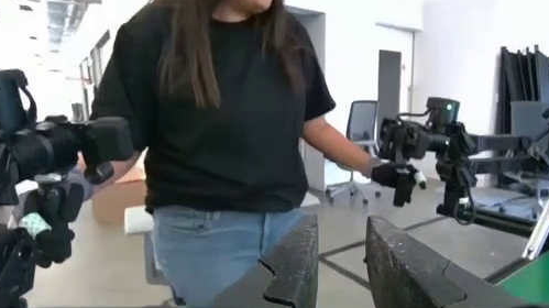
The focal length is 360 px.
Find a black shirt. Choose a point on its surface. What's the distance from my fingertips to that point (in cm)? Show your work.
Where the fingertips would meet: pixel (352, 238), depth ≈ 10.9 cm
Black shirt: pixel (223, 162), depth ≈ 69.5 cm
Ahead = object depth - fingertip depth = 69.5 - 10.9 = 58.6 cm
Right of the fingertips ≈ -19.3 cm
Down from the fingertips ≈ -4.8 cm
Straight-line distance = √(ahead² + right² + down²) = √(58.6² + (-19.3)² + (-4.8)²) = 61.9 cm
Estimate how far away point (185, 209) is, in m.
0.730
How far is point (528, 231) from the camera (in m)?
0.785
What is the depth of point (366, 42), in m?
4.605
